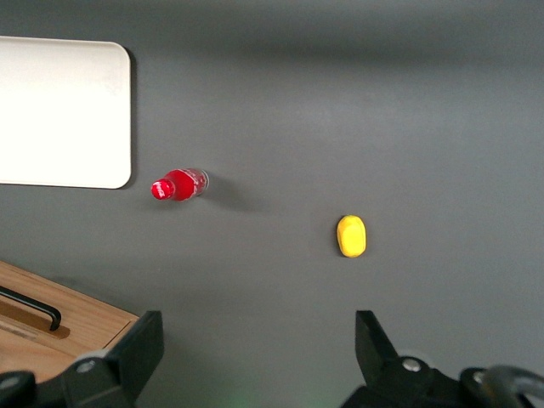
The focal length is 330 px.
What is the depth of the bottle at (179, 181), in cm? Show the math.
True size ≈ 5.0 cm
Opposite edges: (179, 169), (179, 200)
Apparent size = 200 - 169 = 31 px
Depth = focal length * true size / apparent size = 330 * 5.0 / 31 = 53.2 cm
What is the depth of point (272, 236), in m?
0.644
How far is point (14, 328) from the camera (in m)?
0.500
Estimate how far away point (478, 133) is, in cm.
62.0
